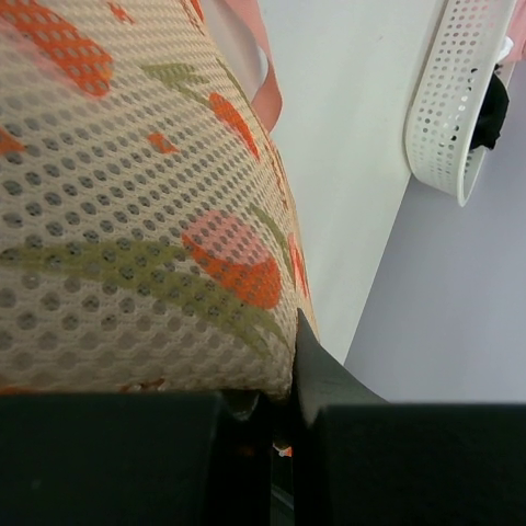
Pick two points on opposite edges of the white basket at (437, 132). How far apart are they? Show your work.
Physical span ≈ 8.3 cm
Edges: (417, 88), (482, 102)
Span in the image = √((482 - 417)² + (102 - 88)²) = 66 px
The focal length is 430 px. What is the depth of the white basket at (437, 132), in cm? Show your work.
Depth = focal length × physical span / span in the image = 430 × 8.3 / 66 = 54.1 cm
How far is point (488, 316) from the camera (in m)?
0.653
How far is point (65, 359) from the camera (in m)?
0.062
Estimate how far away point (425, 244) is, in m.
0.710
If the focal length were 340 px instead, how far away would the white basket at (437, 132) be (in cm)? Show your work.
Depth = focal length × physical span / span in the image = 340 × 8.3 / 66 = 42.8 cm
